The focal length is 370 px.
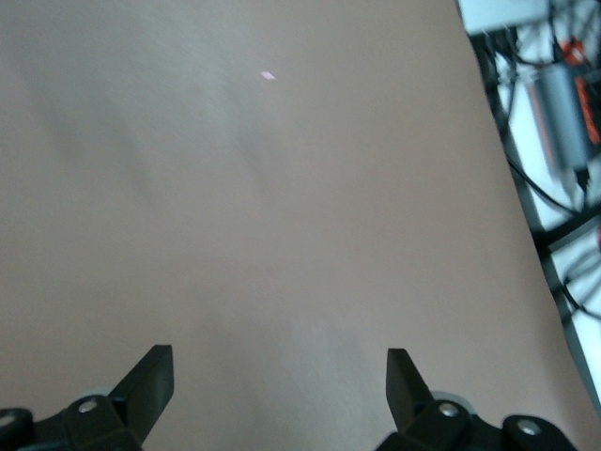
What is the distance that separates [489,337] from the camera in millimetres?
351

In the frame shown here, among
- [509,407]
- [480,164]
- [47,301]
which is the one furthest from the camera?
[509,407]

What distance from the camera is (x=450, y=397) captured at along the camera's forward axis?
0.348 meters

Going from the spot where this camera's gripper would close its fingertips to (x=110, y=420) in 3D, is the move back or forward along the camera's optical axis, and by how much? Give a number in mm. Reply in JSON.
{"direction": "back", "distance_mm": 67}

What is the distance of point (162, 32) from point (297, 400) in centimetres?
33.2

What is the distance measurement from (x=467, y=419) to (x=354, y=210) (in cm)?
23.3

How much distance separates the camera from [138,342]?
0.993 feet

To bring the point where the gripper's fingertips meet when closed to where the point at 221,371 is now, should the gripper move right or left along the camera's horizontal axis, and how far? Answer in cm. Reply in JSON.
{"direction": "left", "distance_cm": 6.1}

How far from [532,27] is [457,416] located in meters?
0.383

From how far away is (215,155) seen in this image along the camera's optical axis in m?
0.303

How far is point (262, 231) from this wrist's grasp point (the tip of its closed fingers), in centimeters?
16.2

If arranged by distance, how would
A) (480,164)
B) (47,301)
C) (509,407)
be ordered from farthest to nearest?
(509,407) > (480,164) > (47,301)

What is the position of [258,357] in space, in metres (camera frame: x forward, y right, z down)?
(0.319, -0.039, 0.112)

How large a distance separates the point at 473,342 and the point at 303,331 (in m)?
0.167

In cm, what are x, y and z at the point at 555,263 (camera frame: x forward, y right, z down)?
(36.4, 25.4, 3.4)

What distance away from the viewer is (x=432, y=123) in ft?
1.077

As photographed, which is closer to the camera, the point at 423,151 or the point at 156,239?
the point at 156,239

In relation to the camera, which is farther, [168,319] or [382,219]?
[382,219]

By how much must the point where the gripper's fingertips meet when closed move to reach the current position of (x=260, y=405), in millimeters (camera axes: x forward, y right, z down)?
(157, -28, 94)

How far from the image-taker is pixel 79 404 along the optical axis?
4.09 inches

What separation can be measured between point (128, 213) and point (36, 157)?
8.1 centimetres

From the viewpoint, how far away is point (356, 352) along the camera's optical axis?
33.2 cm

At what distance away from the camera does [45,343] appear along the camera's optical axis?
29.2 centimetres

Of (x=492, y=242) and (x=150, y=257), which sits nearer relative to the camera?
(x=150, y=257)

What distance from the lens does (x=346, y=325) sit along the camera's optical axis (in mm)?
328

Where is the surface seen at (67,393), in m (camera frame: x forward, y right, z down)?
(0.297, -0.194, 0.135)

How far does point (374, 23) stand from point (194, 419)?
14.89 inches
